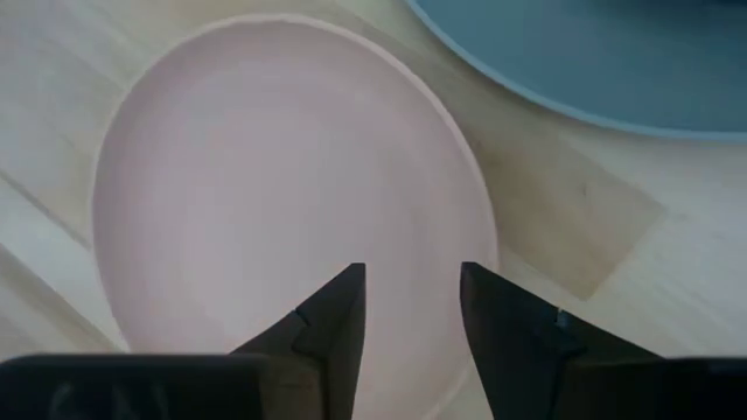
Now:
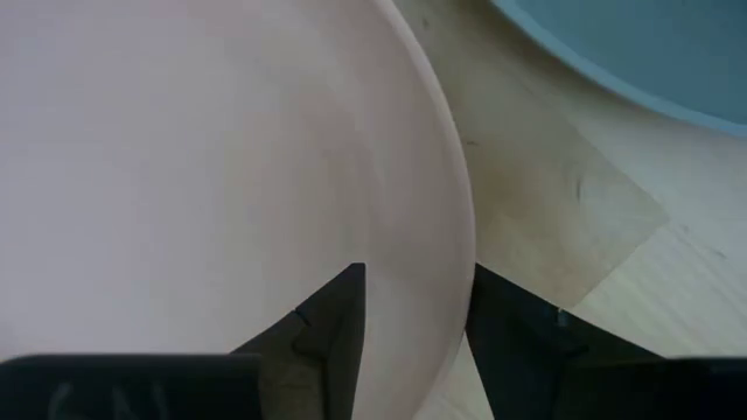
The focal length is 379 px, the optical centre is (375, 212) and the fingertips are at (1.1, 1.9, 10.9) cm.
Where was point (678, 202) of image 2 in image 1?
[673, 196]
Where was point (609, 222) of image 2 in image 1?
[616, 216]
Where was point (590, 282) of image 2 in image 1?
[609, 266]
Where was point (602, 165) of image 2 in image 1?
[601, 172]
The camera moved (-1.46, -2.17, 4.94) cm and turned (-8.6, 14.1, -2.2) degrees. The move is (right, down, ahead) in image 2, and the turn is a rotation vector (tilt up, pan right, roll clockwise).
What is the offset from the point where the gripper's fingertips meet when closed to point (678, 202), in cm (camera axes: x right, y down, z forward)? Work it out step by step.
Match in image 1: (673, 196)
Lens distortion: small
Corrected for the turn = (673, 196) rotated by (8.6, -14.1, 2.2) degrees = (549, 153)
Shift in x = 549 - 678 = -129 px
Pixels from centre = 549 - 375 = 174 px
Depth = (focal length * move right - pixels from centre * move ahead) / shift = (379 * (-1.46) - 174 * 4.94) / (-129) = (-553.34 - 859.56) / (-129) = -1412.9 / (-129) = 11.0 cm
Right of the camera = (x - centre x) * depth / focal length = (678 - 375) * 11.0 / 379 = 8.8 cm
Down from the camera = (y - centre y) * depth / focal length = (202 - 212) * 11.0 / 379 = -0.3 cm
From the fingertips = (right, down, depth) - fingertips = (8.8, -0.3, 11.0) - (1.1, 1.9, 10.9) = (7.7, -2.2, 0.1) cm
If I closed now, would that point be between the fingertips? no
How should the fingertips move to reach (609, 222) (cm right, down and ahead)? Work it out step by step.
Match in image 1: (616, 216)
Lens distortion: small
Corrected for the turn = (616, 216) rotated by (8.6, -14.1, 2.2) degrees = (503, 168)
Shift in x = 503 - 609 = -106 px
Pixels from centre = 503 - 375 = 128 px
Depth = (focal length * move right - pixels from centre * move ahead) / shift = (379 * (-1.46) - 128 * 4.94) / (-106) = (-553.34 - 632.32) / (-106) = -1185.66 / (-106) = 11.2 cm
Right of the camera = (x - centre x) * depth / focal length = (609 - 375) * 11.2 / 379 = 6.9 cm
Down from the camera = (y - centre y) * depth / focal length = (222 - 212) * 11.2 / 379 = 0.3 cm
From the fingertips = (right, down, depth) - fingertips = (6.9, 0.3, 11.2) - (1.1, 1.9, 10.9) = (5.8, -1.6, 0.3) cm
If I closed now, would that point be between the fingertips? no
